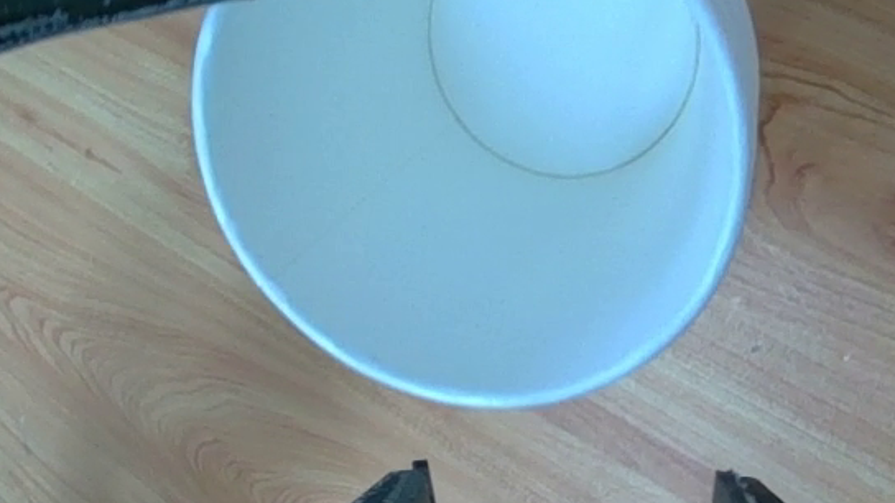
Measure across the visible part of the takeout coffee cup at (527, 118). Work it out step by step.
Real span: about 8.9 cm
Edges: (193, 118), (755, 118)
Span in pixels = 755 - 193 = 562 px
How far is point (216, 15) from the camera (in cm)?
15.9
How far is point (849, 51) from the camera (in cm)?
26.9
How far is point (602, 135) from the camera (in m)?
0.21
